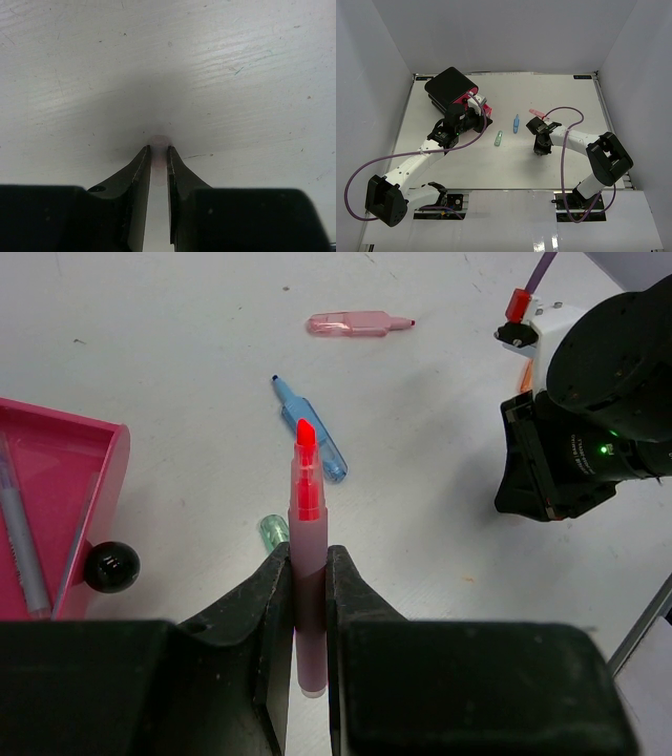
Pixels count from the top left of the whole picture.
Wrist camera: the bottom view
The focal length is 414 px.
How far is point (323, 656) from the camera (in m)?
0.136
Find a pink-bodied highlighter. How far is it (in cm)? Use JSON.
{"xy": [305, 516], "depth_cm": 10.9}
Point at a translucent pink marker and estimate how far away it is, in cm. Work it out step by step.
Pixel: (352, 324)
Opposite edges: (306, 324), (414, 324)
Apparent size = 414 - 306 = 108 px
Physical size ~ 11.7 cm
Distance = focal length * physical size / apparent size = 414 * 11.7 / 108 = 44.8 cm
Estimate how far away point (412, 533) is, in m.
0.374
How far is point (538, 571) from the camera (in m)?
0.387
